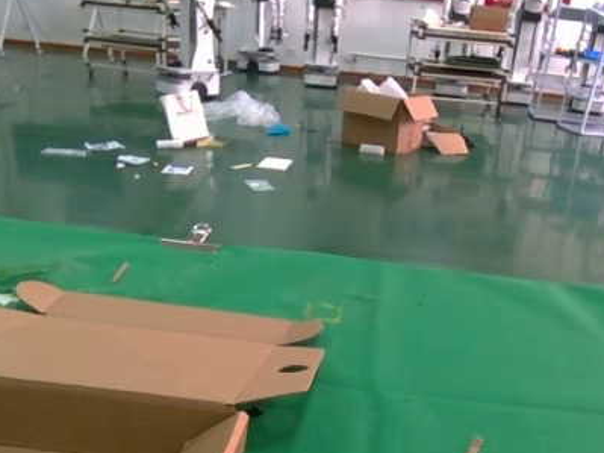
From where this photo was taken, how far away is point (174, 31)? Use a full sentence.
Seen from the camera, point (174, 31) lies at a depth of 5572 millimeters.
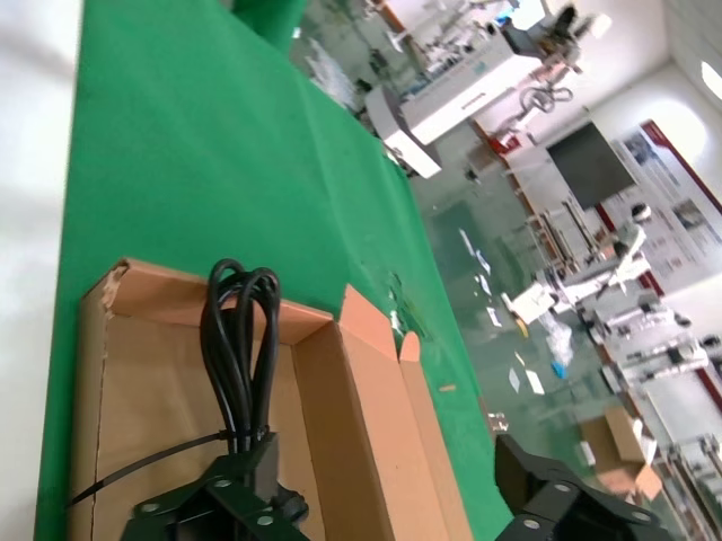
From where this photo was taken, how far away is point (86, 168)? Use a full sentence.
Seen from the camera, point (86, 168) lies at a depth of 296 millimeters.
